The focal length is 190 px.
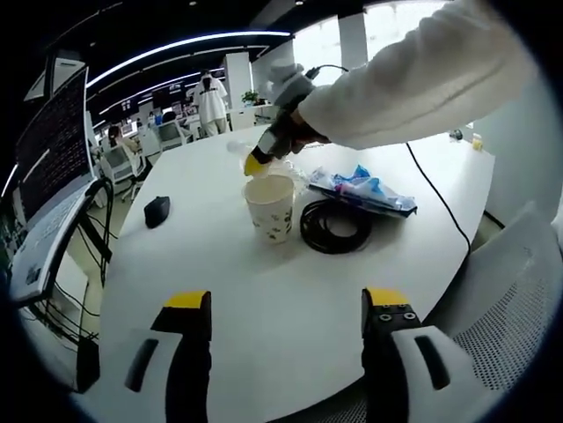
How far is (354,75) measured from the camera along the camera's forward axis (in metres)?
0.148

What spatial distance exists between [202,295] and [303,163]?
1.501ft

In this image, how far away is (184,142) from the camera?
7.419ft

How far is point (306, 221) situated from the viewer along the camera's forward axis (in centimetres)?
28.3

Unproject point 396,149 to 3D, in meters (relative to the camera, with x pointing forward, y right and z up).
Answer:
(0.609, 0.433, 0.236)

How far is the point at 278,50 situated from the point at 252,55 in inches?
50.20

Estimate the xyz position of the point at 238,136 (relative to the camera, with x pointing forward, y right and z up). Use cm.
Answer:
(88.6, -24.5, 37.9)

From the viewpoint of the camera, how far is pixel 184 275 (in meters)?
0.224

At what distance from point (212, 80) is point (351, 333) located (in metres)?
2.932

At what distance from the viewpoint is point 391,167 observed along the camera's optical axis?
0.461 metres

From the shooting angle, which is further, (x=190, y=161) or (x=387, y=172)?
(x=190, y=161)

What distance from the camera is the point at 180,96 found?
2357 mm

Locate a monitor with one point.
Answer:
(52, 146)

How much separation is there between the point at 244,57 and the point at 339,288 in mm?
6550

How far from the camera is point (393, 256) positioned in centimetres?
22.5

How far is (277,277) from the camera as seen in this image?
221mm

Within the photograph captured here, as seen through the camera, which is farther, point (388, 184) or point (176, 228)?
point (388, 184)

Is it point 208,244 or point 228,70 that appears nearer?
point 208,244
